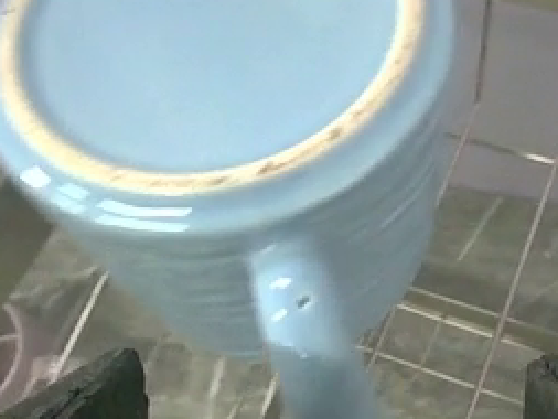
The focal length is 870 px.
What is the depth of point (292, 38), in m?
0.180
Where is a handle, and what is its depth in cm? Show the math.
Position in the image: (329, 398)
Edge pixels: (274, 372), (354, 345)
Span in pixels = sqrt((354 - 274)^2 + (372 - 345)^2) = 84 px
Physical span ≈ 1.6 cm
Depth = focal length * physical span / span in pixels = 870 * 1.6 / 84 = 16.6 cm
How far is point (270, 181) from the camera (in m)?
0.162
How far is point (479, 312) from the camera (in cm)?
60.3
